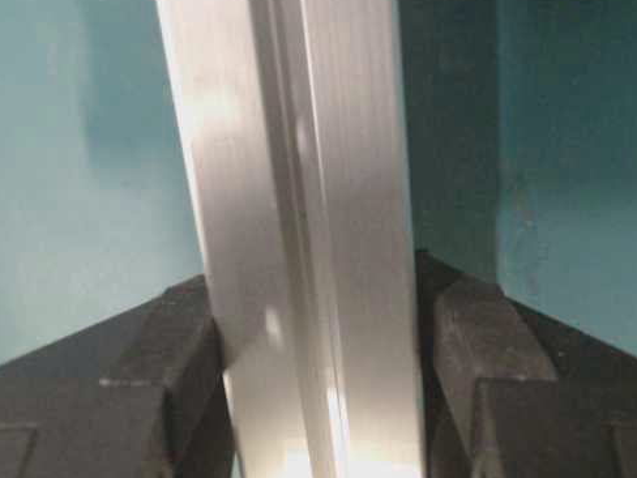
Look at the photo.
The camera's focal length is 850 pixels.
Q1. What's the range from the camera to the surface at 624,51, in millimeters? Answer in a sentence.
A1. The surface at 624,51 appears at a camera distance of 163 millimeters.

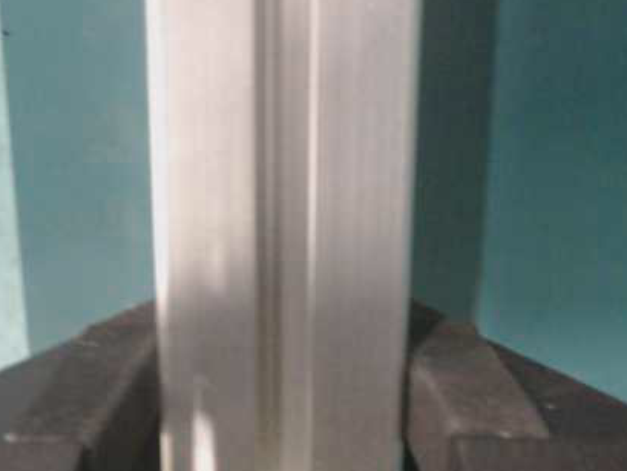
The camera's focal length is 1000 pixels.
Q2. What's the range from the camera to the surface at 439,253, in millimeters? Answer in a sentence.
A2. The surface at 439,253 appears at a camera distance of 175 millimeters.

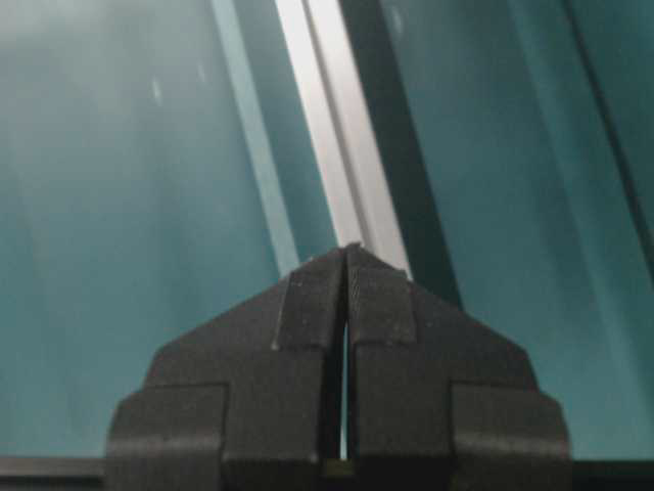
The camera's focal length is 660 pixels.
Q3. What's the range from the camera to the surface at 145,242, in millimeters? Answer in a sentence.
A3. The surface at 145,242 appears at a camera distance of 378 millimeters.

